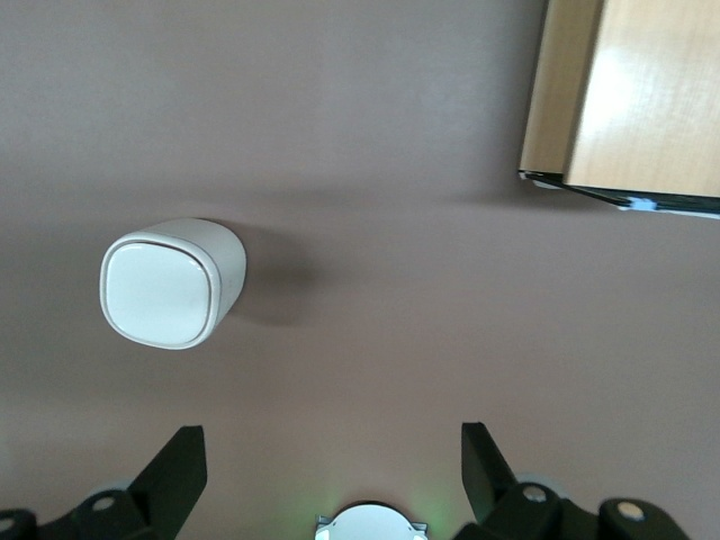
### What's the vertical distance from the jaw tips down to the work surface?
436 mm

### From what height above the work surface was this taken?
569 mm

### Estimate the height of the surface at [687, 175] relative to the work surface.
164 mm

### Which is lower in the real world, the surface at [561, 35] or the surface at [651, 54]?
the surface at [561, 35]

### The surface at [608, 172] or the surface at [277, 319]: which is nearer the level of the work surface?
the surface at [277, 319]

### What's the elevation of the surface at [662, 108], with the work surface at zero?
163 mm

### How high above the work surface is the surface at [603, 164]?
163 mm

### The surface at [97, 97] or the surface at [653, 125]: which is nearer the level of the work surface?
the surface at [97, 97]

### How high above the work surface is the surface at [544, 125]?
39 mm

